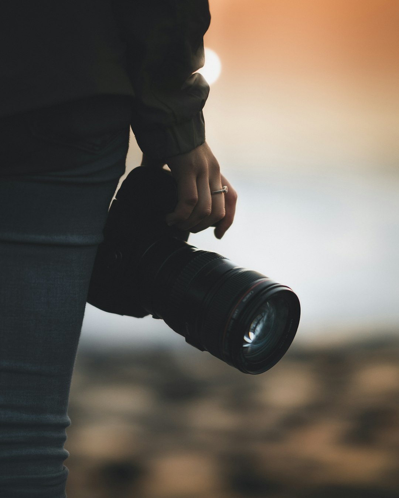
### Could you estimate how far the black dslr camera is from the camera?
798 millimetres

### Quick question, how long is the black dslr camera?
208 millimetres

### Work out how far the front lens element seen at 266,329 is from the black dslr camera seen at 187,281.
88 millimetres

### longest dimension the front lens element
67 millimetres

### What's the distance from my viewpoint to the front lens element?
812 millimetres

